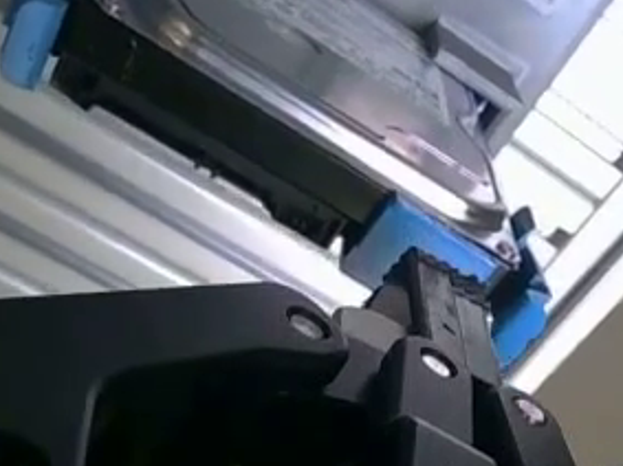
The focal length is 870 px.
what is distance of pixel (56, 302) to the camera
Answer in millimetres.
~91 millimeters.
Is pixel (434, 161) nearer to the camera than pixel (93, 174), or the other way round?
Pixel (434, 161).
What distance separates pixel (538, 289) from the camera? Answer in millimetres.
~178 millimeters.
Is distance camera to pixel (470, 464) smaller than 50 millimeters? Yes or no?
No.
